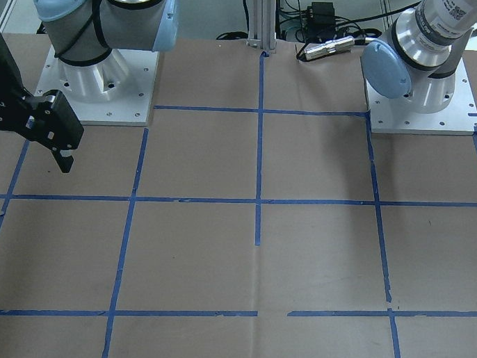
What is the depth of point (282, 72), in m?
1.155
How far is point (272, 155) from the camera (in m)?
1.028
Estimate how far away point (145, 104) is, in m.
1.071
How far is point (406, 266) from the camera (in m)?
0.911
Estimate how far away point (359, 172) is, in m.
1.022
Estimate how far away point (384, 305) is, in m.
0.873
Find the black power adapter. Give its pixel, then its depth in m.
(322, 11), 2.284 m
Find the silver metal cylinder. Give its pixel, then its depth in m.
(316, 51), 1.169 m
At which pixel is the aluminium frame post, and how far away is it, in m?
(262, 35), 1.160 m
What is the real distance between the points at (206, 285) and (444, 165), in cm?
56.4
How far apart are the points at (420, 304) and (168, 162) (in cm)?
58.0
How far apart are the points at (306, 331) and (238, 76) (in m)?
0.646
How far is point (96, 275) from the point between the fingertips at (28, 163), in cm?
35.1
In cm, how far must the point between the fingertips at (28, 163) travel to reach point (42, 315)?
37.2
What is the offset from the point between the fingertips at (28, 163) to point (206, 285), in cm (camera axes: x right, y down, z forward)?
14.8, 17.0, 31.1
